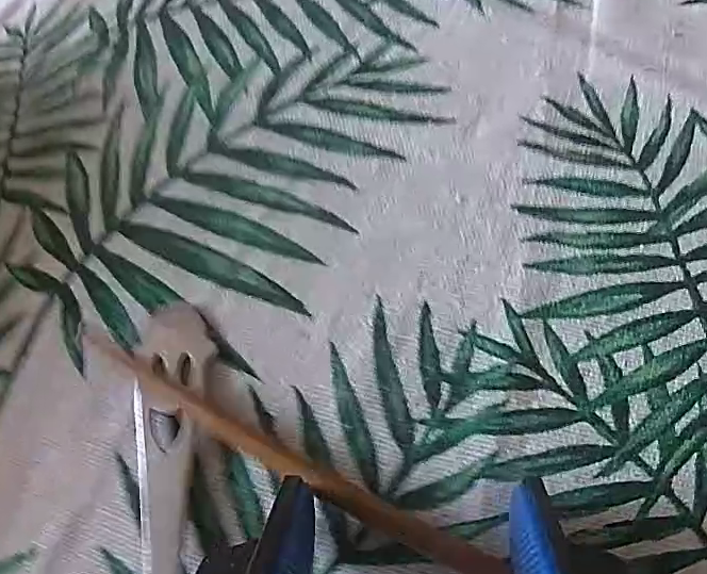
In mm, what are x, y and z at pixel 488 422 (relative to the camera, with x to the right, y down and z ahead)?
(28, 28, 131)

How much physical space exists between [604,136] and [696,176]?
2.7cm

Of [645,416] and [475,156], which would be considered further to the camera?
[475,156]

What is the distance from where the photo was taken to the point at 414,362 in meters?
0.139

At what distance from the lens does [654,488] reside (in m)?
0.120

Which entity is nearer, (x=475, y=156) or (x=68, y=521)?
(x=68, y=521)

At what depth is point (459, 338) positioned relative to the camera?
0.459 ft

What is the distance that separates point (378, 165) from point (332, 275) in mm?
32

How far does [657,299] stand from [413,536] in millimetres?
76

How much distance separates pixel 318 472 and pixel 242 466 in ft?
0.054

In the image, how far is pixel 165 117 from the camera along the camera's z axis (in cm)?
18.0

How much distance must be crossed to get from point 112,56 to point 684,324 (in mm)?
186

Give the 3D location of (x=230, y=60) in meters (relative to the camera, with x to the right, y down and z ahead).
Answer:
(-0.038, -0.068, 0.187)

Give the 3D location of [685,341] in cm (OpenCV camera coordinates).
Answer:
(7.4, 1.1, 13.3)

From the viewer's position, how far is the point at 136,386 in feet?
0.473

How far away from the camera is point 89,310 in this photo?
0.508ft

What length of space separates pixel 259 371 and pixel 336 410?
0.065 ft

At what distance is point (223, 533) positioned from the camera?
127mm

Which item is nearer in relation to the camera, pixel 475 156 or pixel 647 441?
pixel 647 441

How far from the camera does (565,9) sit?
0.603 ft

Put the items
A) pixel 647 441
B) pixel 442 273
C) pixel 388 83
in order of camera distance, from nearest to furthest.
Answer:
pixel 647 441
pixel 442 273
pixel 388 83

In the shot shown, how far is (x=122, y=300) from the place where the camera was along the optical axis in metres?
0.155

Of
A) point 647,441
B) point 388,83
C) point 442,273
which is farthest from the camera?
point 388,83
